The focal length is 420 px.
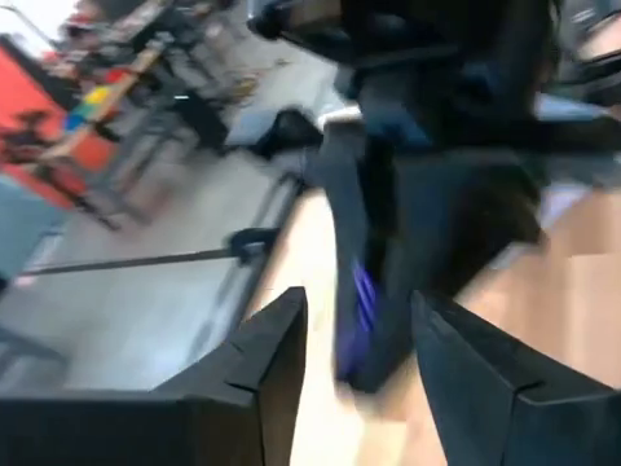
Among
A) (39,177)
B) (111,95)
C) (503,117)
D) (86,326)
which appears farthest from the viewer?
(39,177)

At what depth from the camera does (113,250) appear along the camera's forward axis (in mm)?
3731

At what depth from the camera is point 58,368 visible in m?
2.918

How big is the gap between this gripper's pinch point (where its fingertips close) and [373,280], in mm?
27

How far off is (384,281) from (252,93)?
4.308 metres

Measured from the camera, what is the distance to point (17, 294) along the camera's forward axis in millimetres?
4439

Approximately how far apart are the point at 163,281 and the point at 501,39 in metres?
2.931

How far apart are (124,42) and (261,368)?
4182 millimetres

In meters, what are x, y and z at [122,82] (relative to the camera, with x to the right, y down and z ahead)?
(-1.486, -1.192, 3.361)

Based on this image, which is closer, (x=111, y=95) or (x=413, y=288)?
(x=413, y=288)

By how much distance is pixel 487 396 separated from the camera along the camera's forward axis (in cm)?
6.8

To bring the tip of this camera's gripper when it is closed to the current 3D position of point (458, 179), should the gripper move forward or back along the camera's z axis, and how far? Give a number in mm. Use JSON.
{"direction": "forward", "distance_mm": 19}

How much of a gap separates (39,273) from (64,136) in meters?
2.049

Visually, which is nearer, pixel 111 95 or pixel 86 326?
pixel 86 326

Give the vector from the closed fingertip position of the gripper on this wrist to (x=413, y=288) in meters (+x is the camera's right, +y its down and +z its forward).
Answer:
(0.018, -0.003, 0.022)

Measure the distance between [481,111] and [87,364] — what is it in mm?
3121

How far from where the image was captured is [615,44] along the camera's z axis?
1.676 ft

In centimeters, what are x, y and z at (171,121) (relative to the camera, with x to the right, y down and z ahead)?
(-137.2, -110.6, 419.8)

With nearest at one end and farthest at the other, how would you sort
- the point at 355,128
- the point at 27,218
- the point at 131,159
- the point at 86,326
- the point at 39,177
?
the point at 355,128 → the point at 86,326 → the point at 39,177 → the point at 131,159 → the point at 27,218

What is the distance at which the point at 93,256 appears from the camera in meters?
3.912

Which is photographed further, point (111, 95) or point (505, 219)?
point (111, 95)

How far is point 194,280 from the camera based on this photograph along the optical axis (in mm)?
2611

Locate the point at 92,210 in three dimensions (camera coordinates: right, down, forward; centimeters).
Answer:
(-197.3, -20.5, 385.9)

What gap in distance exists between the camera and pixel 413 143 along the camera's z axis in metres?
0.136

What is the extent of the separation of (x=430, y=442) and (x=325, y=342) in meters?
0.172

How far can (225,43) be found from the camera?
17.470 ft

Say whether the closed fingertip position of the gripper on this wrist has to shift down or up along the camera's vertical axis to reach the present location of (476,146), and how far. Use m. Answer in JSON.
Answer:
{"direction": "up", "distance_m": 0.047}
